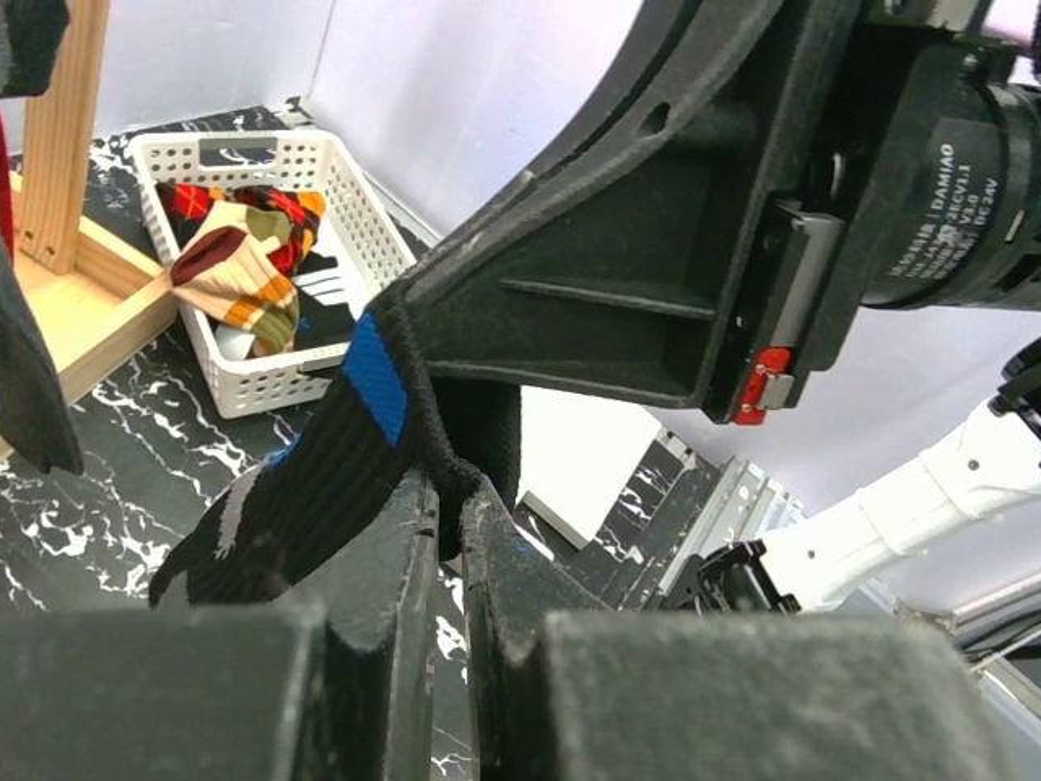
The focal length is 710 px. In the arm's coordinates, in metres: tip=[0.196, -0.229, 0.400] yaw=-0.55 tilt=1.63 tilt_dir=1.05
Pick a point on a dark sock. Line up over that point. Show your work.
Dark sock: pixel (306, 497)
Going straight down, the gripper lands: below the picture
Gap right in the picture ≈ -0.024 m
Gap up in the picture ≈ 0.010 m
Picture right, in the arm's axes = (cos(yaw), sin(yaw)) = (cos(-0.55), sin(-0.55)) = (0.853, -0.523)
Picture up, in the arm's axes = (-sin(yaw), cos(yaw)) = (0.523, 0.853)
Move = gap right × picture right + gap up × picture up = -0.024 × (0.853, -0.523) + 0.010 × (0.523, 0.853) = (-0.015, 0.021) m
Goal = tip + move = (0.196, -0.229) + (-0.015, 0.021) = (0.181, -0.208) m
Length of the move = √((-0.015)² + 0.021²) = 0.026 m
Already lined up (within 0.02 m)? 0.026 ≥ 0.02, so no
